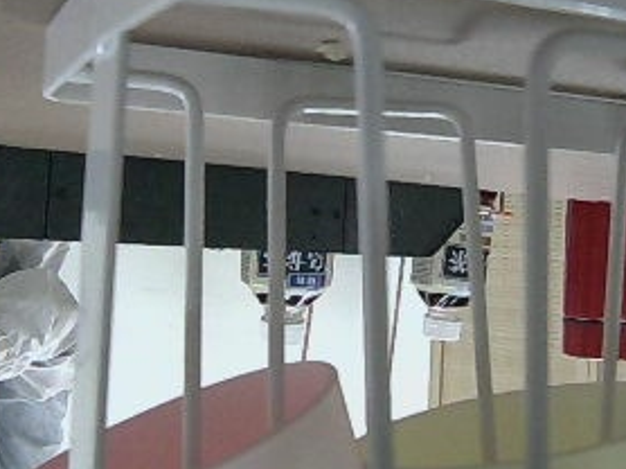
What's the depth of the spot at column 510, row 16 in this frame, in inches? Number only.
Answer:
6.9
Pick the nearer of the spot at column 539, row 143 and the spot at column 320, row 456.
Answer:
spot at column 539, row 143
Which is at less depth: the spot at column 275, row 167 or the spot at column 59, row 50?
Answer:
spot at column 59, row 50
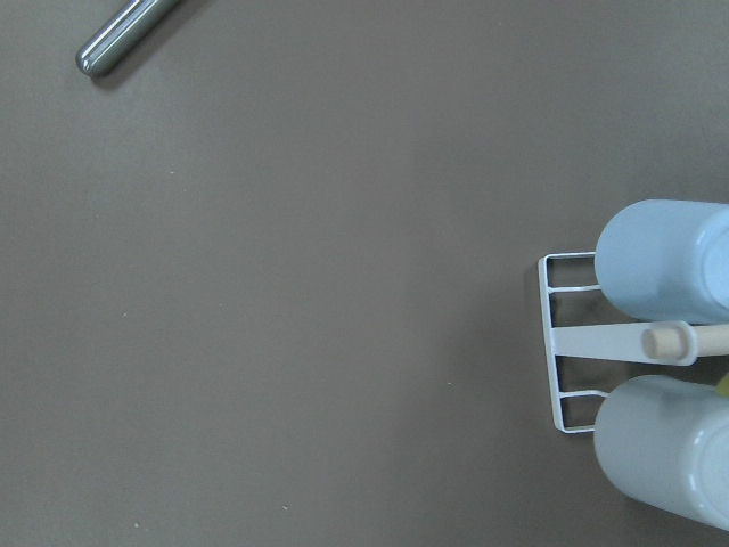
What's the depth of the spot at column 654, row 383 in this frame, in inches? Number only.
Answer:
12.2
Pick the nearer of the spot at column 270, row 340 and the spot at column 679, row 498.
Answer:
spot at column 679, row 498
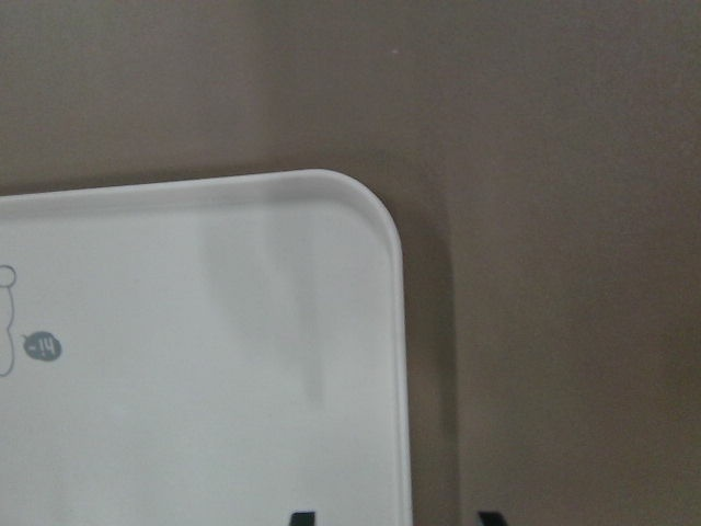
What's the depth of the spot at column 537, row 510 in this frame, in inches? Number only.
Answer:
7.5
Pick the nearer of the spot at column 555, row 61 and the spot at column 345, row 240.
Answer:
spot at column 555, row 61
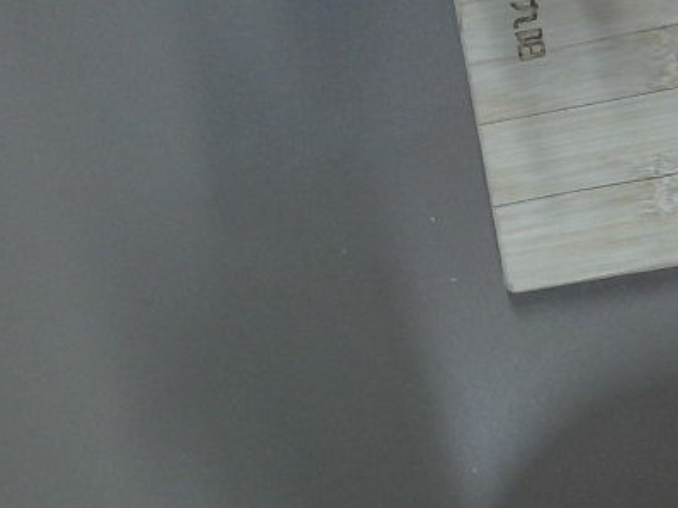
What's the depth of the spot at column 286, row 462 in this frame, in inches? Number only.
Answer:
13.0
